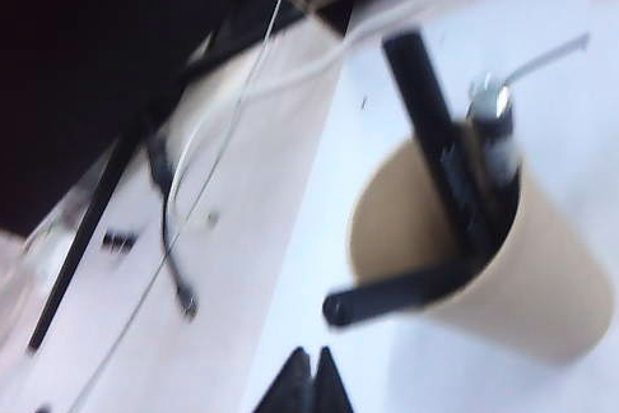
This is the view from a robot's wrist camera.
To bring the grey pen at pixel (497, 112) within the gripper's grasp, should the gripper travel toward the camera image's right side?
A. no B. yes
Answer:
B
Suppose the grey pen at pixel (497, 112) is slid to the left in the camera's view while the gripper stays still. Relative to the gripper, is the grey pen at pixel (497, 112) moving toward it or away from it?
A. toward it B. away from it
Answer:
A
